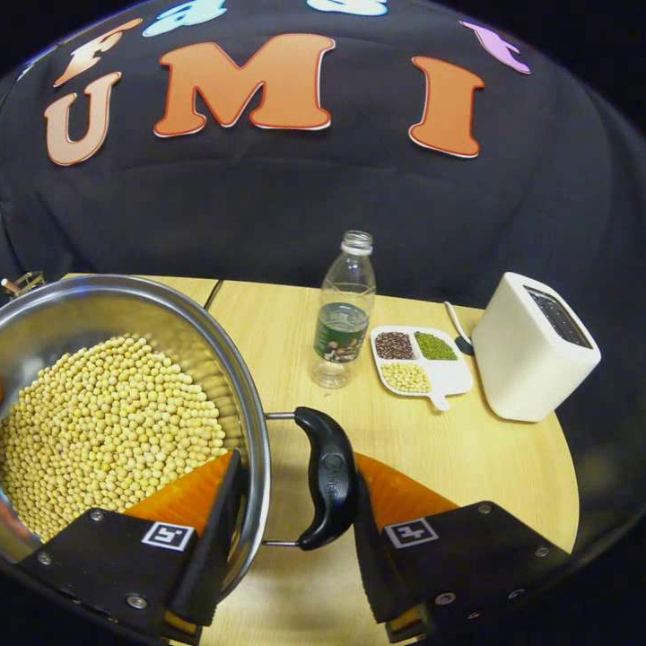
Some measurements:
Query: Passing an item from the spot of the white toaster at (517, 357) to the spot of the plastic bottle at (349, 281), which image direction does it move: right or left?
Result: left
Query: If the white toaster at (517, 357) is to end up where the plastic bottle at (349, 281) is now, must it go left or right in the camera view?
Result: left
